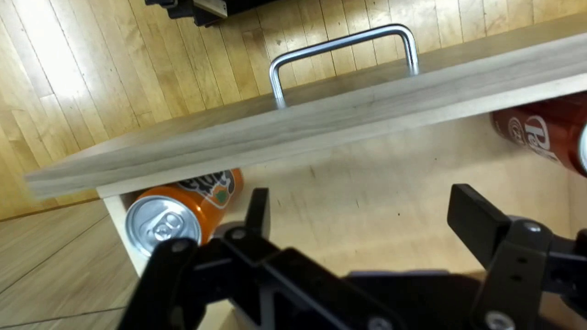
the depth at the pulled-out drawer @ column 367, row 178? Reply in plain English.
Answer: In this image, the depth of the pulled-out drawer @ column 367, row 178 is roughly 31.0 centimeters.
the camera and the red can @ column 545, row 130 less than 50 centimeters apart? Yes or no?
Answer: yes
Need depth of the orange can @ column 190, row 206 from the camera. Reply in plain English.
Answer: The orange can @ column 190, row 206 is at a depth of 22.2 centimeters.
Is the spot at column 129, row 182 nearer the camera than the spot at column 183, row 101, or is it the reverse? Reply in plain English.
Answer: The nearer to the camera, of the spot at column 129, row 182 and the spot at column 183, row 101, is the spot at column 129, row 182.
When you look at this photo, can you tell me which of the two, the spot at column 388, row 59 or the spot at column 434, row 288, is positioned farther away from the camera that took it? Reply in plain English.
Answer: Comparing the spot at column 434, row 288 and the spot at column 388, row 59, the more distant object is the spot at column 388, row 59.
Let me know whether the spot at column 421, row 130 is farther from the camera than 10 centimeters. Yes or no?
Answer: yes
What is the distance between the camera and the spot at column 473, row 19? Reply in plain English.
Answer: The depth of the spot at column 473, row 19 is 87.8 centimeters.
